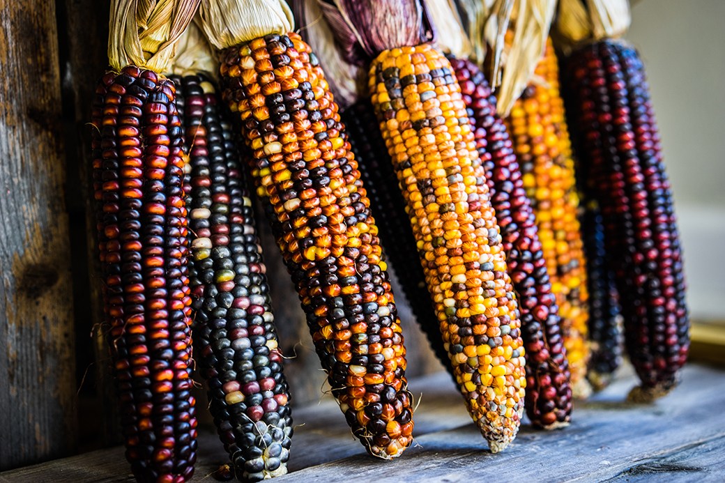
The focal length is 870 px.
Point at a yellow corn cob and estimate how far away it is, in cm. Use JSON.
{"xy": [453, 232], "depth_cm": 36.4}
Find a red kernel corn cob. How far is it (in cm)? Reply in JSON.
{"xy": [325, 231], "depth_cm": 35.4}
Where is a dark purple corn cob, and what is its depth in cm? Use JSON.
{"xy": [147, 269], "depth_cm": 33.2}
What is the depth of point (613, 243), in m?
0.43
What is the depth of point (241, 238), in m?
0.36
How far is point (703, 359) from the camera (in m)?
0.51
